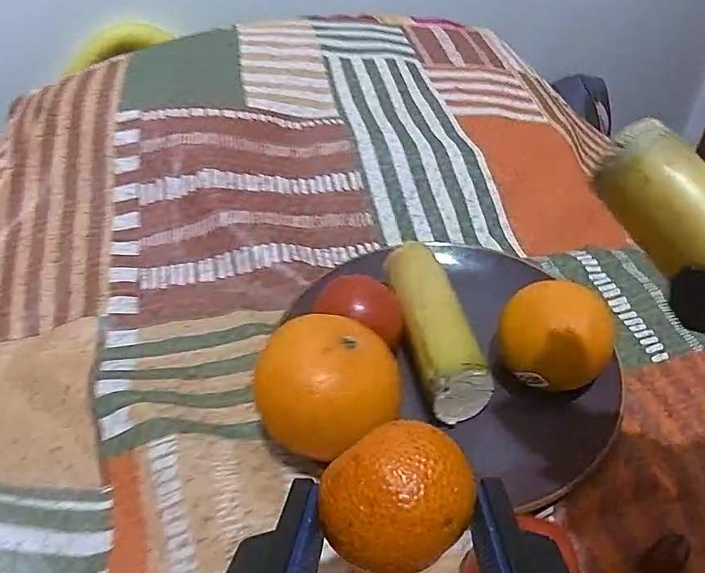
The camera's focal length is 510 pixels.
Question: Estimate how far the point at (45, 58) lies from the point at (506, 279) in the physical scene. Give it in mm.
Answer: That's roughly 1157 millimeters.

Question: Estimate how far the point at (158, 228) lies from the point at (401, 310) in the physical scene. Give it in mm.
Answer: That's roughly 187 millimeters.

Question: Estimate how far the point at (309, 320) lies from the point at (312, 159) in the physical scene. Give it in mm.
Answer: That's roughly 218 millimeters.

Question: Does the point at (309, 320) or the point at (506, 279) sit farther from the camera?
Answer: That would be the point at (506, 279).

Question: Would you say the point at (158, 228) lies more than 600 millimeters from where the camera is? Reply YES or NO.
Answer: NO

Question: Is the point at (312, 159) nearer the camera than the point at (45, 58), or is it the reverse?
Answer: I'd say the point at (312, 159).

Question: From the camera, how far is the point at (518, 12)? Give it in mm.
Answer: About 1264 millimeters.

